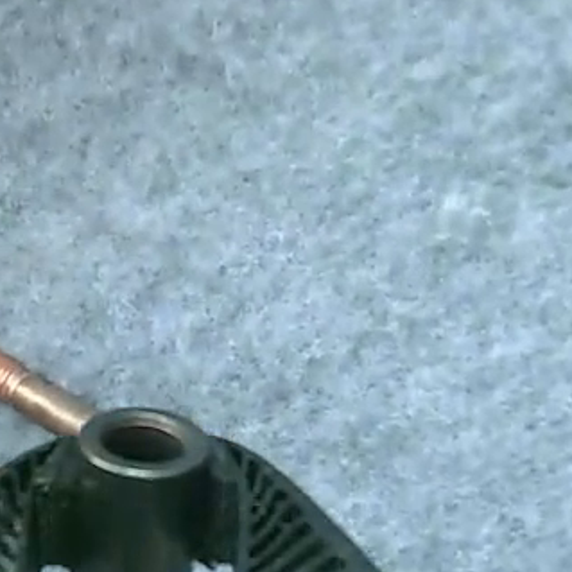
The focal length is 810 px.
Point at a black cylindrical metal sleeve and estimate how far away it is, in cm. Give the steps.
Position in the image: (117, 522)
Opposite edges: (79, 538), (195, 545)
Size in the image = sqrt((195 - 79)**2 + (545 - 538)**2) = 116 px
Physical size ~ 1.6 cm
Depth = focal length * physical size / size in the image = 810 * 1.6 / 116 = 11.2 cm
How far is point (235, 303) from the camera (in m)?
0.174
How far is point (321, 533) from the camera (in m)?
0.102
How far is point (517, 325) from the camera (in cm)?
15.4
